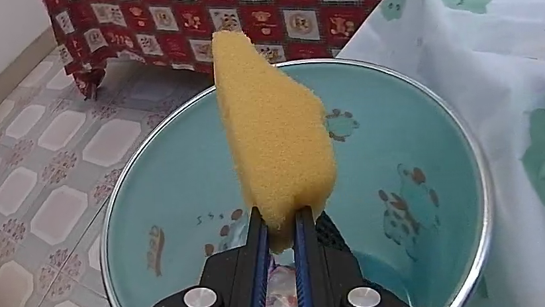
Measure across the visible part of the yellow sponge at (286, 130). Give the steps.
Real size ≈ 3.4 cm
Opposite edges: (229, 146), (325, 120)
Size in pixels = √((325 − 229)² + (146 − 120)²) = 99 px
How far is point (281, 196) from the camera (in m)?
0.114
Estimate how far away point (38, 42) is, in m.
1.874
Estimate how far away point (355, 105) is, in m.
0.294
